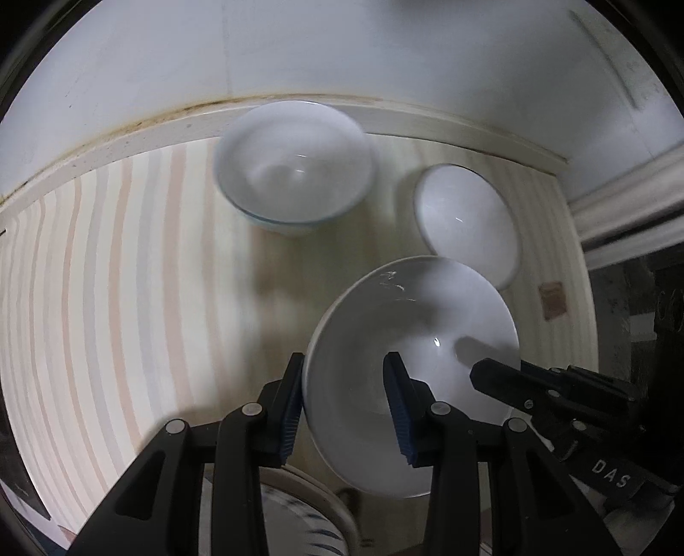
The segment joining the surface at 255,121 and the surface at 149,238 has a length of 140 mm.
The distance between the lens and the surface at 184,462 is 51 mm.
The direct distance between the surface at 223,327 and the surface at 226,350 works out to 19 mm.
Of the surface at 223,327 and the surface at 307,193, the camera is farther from the surface at 307,193.
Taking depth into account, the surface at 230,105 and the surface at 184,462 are 272 mm apart.
